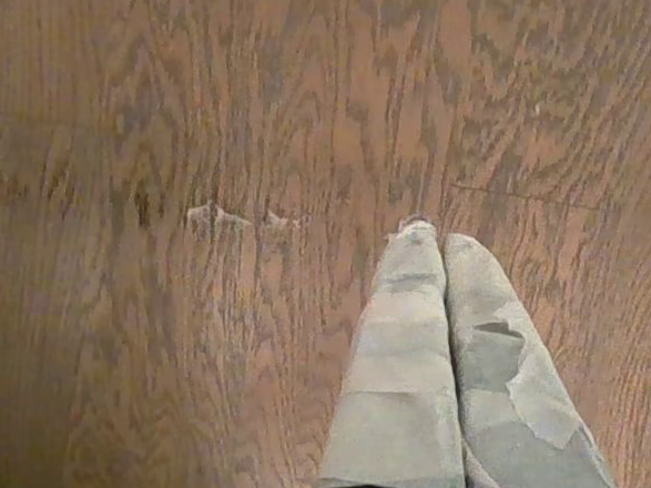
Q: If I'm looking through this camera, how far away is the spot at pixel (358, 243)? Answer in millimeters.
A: 555
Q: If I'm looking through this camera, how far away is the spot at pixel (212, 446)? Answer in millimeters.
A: 570
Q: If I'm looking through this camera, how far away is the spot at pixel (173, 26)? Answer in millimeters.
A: 551
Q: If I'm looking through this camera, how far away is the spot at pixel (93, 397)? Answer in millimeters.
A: 571
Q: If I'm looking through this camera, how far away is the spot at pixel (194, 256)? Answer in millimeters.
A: 561
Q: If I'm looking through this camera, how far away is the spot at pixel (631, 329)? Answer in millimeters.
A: 552
